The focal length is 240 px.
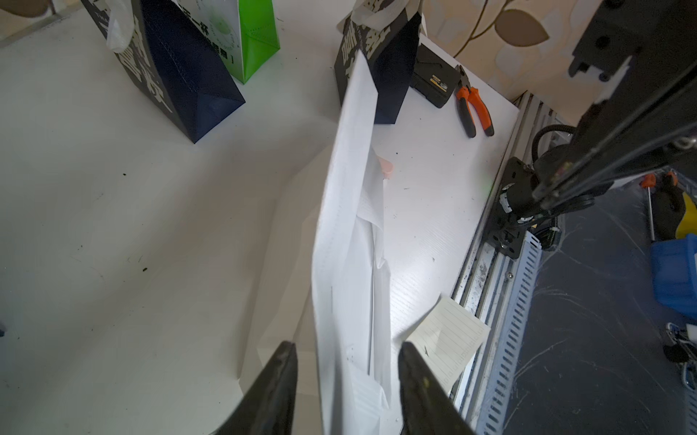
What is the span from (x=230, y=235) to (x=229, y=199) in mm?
47

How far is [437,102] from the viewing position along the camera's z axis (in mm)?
481

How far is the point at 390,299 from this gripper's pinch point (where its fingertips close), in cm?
26.9

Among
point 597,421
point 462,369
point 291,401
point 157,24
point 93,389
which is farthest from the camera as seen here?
point 597,421

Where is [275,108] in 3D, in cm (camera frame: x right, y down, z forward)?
(-11.7, -16.5, 39.6)

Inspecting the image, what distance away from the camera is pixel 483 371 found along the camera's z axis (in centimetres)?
34.9

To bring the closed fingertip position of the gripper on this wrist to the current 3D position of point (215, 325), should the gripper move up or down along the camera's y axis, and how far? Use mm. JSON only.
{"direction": "down", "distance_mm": 70}

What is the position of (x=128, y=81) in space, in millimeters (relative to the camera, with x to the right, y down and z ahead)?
(-317, -184, 352)

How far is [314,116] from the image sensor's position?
0.411 metres

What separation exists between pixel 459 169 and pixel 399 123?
0.455ft

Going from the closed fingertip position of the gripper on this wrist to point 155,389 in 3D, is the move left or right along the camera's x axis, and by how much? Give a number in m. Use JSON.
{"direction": "left", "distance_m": 0.205}

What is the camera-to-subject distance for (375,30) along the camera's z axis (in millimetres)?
317

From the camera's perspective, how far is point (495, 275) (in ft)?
1.320

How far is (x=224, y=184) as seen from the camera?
34.0 cm

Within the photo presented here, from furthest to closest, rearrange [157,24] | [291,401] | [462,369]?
[462,369] > [157,24] > [291,401]

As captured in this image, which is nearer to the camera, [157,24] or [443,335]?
[157,24]

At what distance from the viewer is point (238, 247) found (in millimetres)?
321

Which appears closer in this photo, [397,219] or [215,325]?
[215,325]

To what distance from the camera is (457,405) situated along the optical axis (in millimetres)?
328

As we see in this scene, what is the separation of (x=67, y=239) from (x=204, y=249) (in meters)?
0.144

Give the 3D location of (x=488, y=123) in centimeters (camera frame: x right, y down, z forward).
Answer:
(28.5, -17.8, 49.3)

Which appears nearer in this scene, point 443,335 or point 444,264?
point 443,335

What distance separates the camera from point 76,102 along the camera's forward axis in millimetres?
325

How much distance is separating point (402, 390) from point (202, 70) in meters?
0.352

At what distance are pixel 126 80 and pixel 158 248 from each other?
0.245 meters

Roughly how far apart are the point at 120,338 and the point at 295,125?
33.6 cm

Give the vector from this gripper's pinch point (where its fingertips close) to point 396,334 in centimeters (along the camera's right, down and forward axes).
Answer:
(6.9, 10.2, 24.3)
